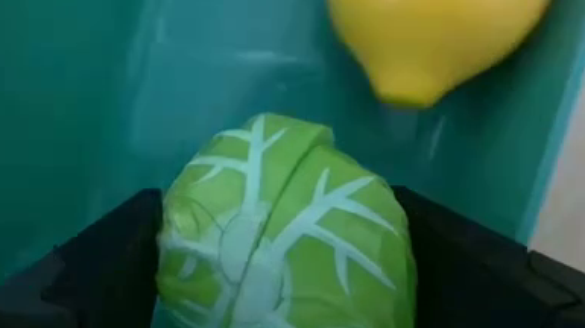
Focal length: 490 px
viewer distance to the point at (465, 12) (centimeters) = 9
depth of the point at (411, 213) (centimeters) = 10
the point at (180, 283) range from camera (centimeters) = 9
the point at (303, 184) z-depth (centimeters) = 8
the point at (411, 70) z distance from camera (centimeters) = 10
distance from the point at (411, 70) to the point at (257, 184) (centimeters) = 4
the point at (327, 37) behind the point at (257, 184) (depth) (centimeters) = 5
